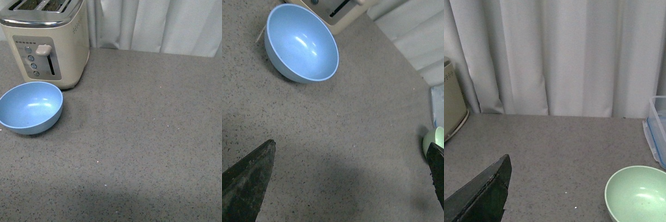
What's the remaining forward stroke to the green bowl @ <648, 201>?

about 19.2 centimetres

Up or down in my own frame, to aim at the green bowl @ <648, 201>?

down

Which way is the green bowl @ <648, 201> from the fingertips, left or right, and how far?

11.7 centimetres to the right

